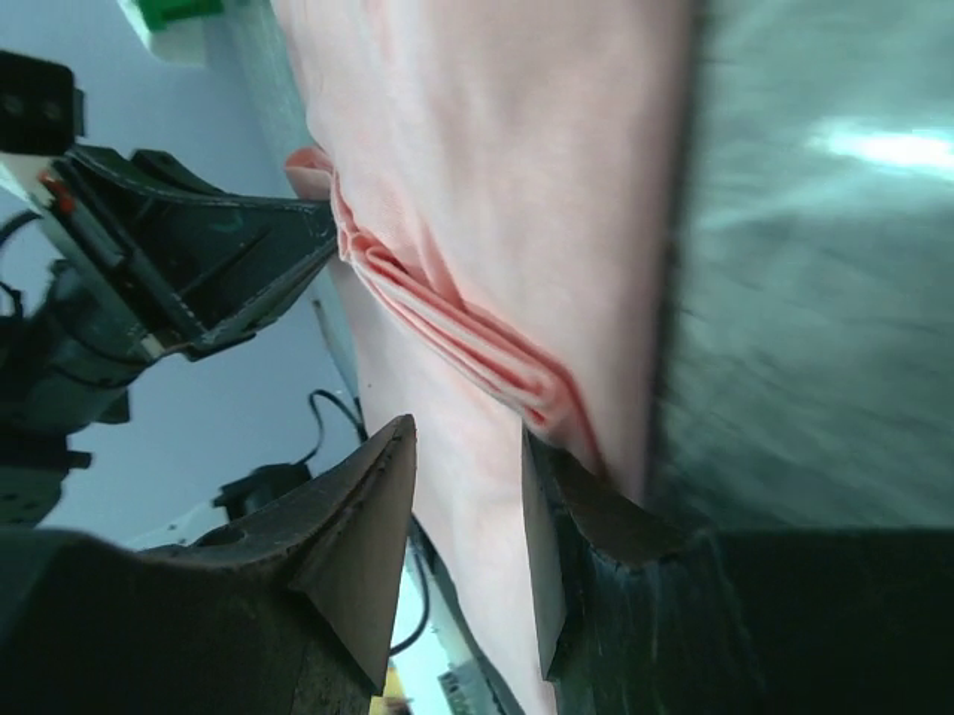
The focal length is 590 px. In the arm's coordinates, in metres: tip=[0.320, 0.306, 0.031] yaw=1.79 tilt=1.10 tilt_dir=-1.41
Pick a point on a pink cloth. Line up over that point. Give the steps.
Pink cloth: pixel (495, 134)
Spot straight below the gripper: (503, 412)
Error right in the image ≈ -0.001 m
Error up in the image ≈ 0.075 m
Image right, in the arm's axes = (cos(yaw), sin(yaw)) = (cos(1.79), sin(1.79)) = (-0.217, 0.976)
Image up, in the arm's axes = (-sin(yaw), cos(yaw)) = (-0.976, -0.217)
Move = error right × image right + error up × image up = -0.001 × (-0.217, 0.976) + 0.075 × (-0.976, -0.217) = (-0.073, -0.017) m
New position = tip + move = (0.320, 0.306) + (-0.073, -0.017) = (0.247, 0.289) m
Distance to move = √((-0.073)² + (-0.017)²) = 0.075 m
Lined up already (within 0.02 m)? 0.075 ≥ 0.02, so no
